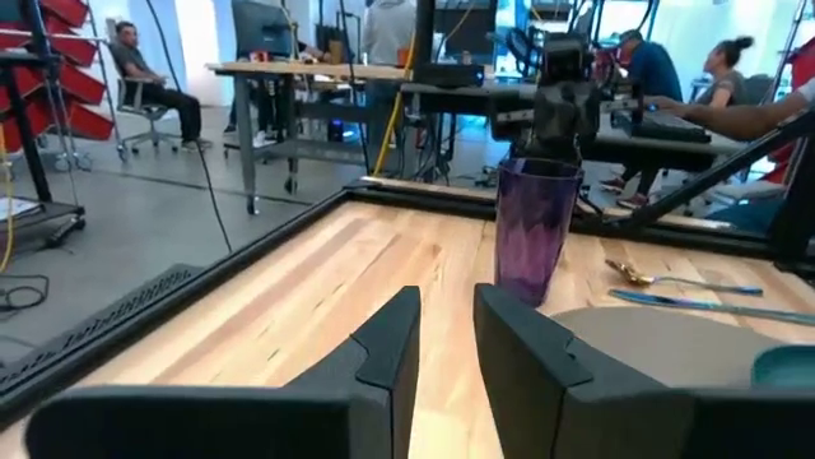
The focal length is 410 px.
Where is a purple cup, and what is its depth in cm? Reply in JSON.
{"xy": [539, 182], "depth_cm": 41.0}
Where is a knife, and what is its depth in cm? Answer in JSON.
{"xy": [643, 298], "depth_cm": 50.6}
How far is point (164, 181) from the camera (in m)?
3.580
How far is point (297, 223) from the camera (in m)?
0.651
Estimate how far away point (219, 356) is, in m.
0.373
